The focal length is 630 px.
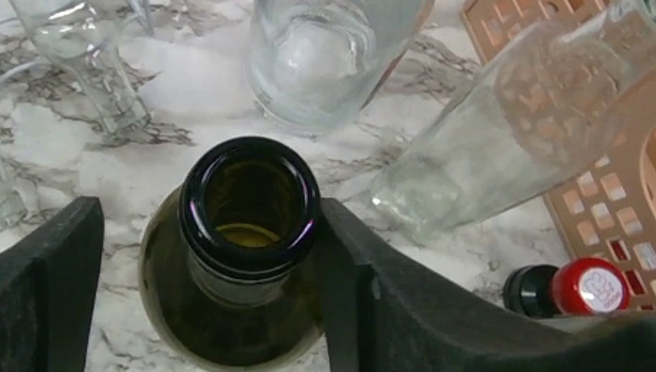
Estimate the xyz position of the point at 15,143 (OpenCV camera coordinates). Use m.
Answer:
(-0.209, -0.028, 0.396)

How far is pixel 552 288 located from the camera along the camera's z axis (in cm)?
38.1

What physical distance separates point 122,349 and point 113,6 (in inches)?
9.31

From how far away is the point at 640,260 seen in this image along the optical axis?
15.30 inches

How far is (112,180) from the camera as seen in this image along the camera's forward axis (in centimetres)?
40.3

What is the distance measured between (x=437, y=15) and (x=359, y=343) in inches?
16.10

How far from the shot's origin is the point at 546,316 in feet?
1.33

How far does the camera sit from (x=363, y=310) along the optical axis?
0.10 m

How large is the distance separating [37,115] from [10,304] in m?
0.36

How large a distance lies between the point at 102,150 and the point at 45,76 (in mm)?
68

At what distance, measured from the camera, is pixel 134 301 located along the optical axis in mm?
389

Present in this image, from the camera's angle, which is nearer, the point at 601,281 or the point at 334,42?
the point at 334,42

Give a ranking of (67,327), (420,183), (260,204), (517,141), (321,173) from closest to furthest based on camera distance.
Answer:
(67,327), (260,204), (517,141), (420,183), (321,173)

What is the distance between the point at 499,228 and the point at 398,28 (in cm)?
17.9

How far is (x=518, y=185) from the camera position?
28.6 cm

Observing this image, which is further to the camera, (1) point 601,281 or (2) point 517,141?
(1) point 601,281

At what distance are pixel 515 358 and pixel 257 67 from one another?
35.0 centimetres

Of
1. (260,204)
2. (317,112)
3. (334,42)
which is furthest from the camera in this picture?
(317,112)

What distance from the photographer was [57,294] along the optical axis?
105 millimetres

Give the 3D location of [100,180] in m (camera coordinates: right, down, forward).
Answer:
(-0.150, -0.003, 0.402)

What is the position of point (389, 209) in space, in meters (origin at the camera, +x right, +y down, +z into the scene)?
(0.038, 0.015, 0.423)

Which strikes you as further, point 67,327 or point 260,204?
point 260,204

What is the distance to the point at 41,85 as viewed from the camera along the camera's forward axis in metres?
0.41
